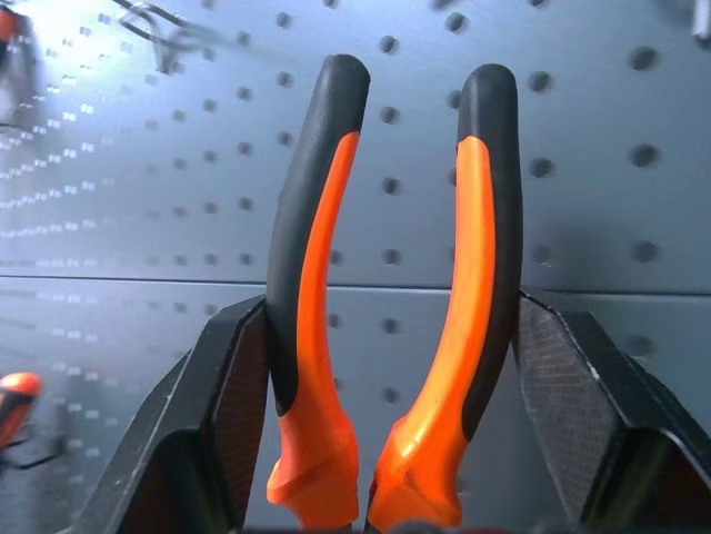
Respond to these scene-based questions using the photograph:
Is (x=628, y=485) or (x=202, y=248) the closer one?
(x=628, y=485)

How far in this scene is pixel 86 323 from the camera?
27.8 cm

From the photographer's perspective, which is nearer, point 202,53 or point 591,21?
point 591,21

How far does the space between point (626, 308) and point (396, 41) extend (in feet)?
0.359

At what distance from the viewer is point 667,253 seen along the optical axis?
11.0cm

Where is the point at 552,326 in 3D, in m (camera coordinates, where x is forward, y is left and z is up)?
(0.075, -0.035, -0.010)

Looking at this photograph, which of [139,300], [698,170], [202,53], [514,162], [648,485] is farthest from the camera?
[139,300]

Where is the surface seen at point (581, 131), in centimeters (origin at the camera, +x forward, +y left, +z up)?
(11.9, -6.4, 3.7)

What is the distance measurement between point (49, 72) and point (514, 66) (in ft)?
1.040

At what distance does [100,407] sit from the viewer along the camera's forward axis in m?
0.267

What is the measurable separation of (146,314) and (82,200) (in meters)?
0.100

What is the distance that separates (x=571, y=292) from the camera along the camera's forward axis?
122mm

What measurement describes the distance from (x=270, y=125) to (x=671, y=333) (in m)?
0.153

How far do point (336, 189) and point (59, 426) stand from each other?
31.5 cm

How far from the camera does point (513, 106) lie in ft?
0.288

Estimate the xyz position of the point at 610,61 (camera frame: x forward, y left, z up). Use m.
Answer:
(0.115, -0.069, 0.055)

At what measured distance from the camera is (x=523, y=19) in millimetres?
126

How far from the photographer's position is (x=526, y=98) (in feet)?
0.414

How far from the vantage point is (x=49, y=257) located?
0.313 metres

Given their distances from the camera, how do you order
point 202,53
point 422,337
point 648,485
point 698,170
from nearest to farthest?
1. point 648,485
2. point 698,170
3. point 422,337
4. point 202,53

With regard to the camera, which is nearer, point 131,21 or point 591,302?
point 591,302

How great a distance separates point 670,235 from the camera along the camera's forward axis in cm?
10.9

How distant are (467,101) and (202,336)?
69 mm
